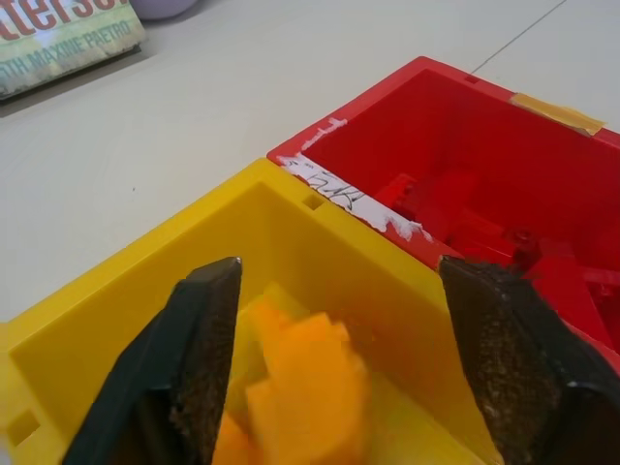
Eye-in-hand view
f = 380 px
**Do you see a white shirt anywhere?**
no

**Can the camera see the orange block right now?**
yes

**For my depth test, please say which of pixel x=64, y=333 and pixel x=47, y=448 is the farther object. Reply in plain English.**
Looks like pixel x=64, y=333.

